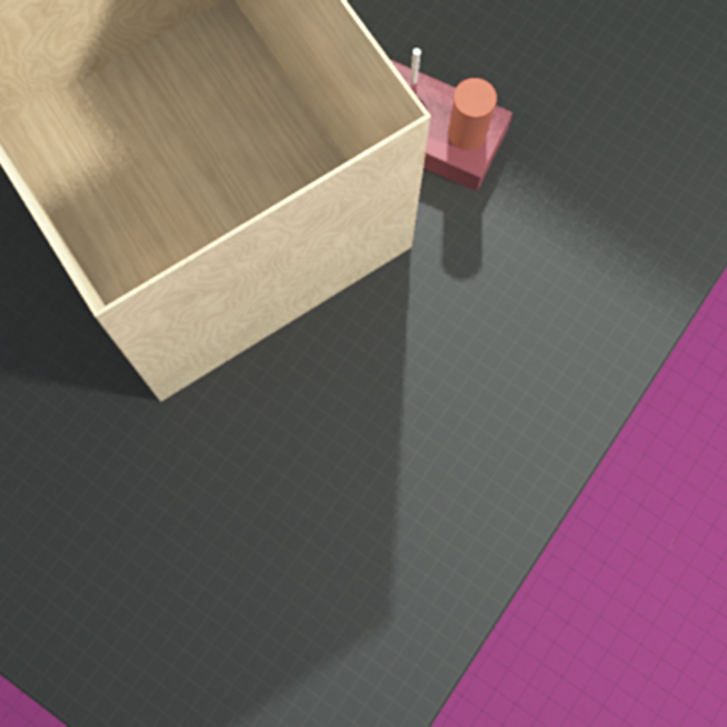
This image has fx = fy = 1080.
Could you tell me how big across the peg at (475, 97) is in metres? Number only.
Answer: 0.03
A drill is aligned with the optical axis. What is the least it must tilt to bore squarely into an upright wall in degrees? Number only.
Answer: 75
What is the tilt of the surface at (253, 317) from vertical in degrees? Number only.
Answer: 0
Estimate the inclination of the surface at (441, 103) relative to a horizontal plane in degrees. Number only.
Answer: 0
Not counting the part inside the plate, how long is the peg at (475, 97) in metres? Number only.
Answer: 0.05
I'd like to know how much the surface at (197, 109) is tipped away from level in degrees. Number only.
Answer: 0
